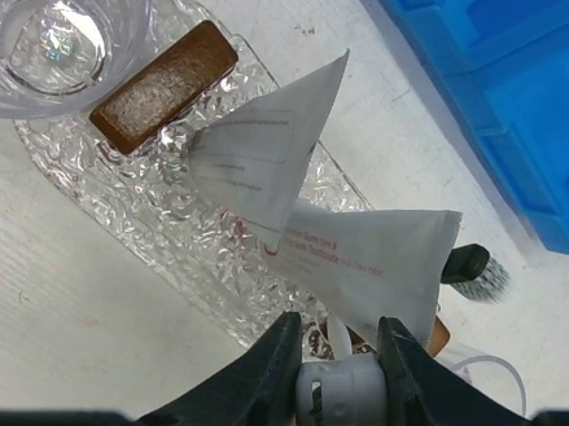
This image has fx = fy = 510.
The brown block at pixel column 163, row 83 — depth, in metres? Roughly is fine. around 0.19 metres
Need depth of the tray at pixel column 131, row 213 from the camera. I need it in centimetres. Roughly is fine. around 26 centimetres
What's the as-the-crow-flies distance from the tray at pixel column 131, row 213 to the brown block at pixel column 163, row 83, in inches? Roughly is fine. around 4 inches
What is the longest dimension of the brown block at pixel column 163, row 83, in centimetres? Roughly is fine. around 6 centimetres
